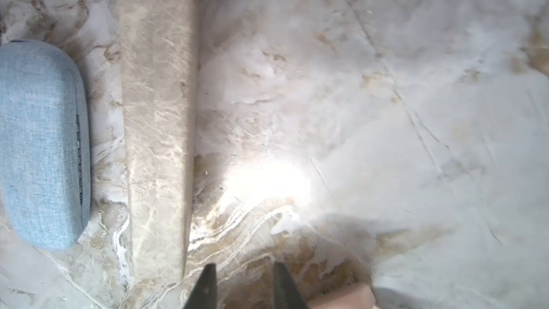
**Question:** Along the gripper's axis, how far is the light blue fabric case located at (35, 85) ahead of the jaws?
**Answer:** About 9.4 cm.

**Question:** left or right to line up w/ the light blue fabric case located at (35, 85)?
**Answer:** Left.

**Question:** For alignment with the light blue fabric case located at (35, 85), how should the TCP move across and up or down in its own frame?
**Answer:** Left 13.8 cm; up 4.3 cm.

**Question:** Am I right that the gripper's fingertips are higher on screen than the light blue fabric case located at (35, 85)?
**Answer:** No.

